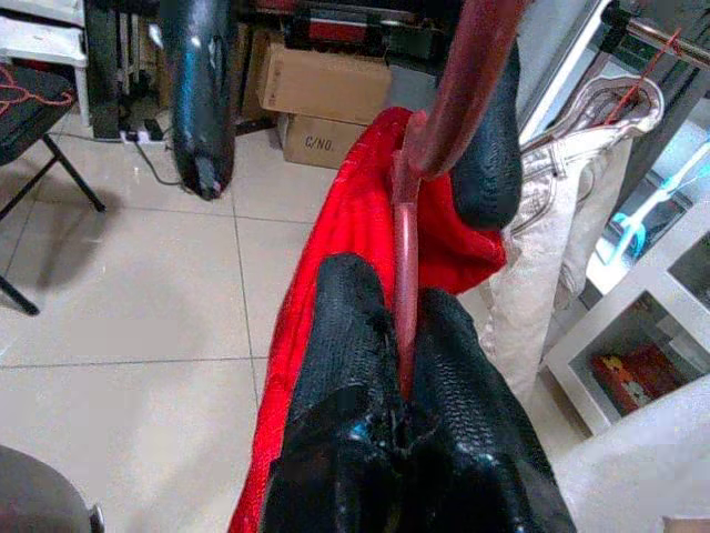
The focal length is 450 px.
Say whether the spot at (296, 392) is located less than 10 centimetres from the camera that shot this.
Yep.
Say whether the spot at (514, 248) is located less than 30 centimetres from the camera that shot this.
Nope.
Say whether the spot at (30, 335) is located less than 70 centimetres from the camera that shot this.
Nope.
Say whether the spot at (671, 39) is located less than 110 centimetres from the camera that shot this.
Yep.
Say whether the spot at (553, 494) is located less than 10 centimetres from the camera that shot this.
Yep.
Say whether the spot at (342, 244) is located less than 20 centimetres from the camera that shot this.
Yep.
